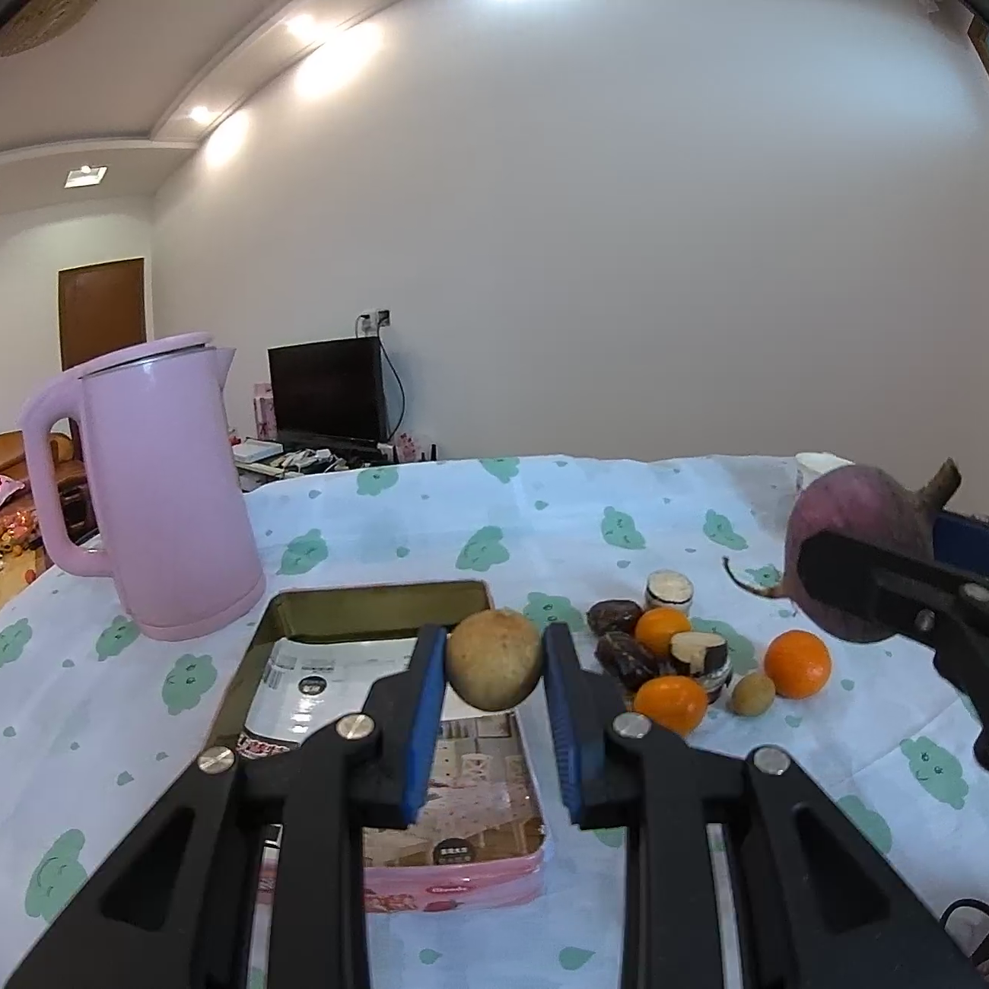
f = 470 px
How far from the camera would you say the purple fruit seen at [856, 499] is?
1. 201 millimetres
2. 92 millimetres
2
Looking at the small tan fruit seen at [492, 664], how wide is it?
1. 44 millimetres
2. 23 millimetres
2
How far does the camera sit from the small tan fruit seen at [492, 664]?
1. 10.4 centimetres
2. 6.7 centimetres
1
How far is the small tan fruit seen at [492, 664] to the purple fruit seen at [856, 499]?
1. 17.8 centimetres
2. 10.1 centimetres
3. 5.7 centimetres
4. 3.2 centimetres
2
